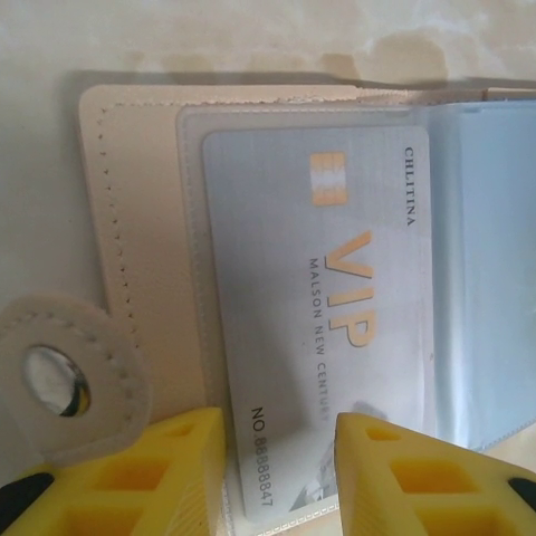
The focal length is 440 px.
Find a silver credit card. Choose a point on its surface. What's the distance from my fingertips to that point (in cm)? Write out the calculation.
Where the fingertips would meet: pixel (281, 432), depth ~ 9.4 cm
Silver credit card: pixel (321, 211), depth ~ 9.5 cm
Ahead = object depth - fingertip depth = 9.5 - 9.4 = 0.1 cm
Right of the fingertips ~ 0.9 cm
Down from the fingertips ~ -4.7 cm
Distance = sqrt(ahead**2 + right**2 + down**2) = sqrt(0.1**2 + 0.9**2 + (-4.7)**2) = 4.8 cm
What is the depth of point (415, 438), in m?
0.076
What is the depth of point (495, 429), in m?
0.130
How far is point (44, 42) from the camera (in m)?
0.075
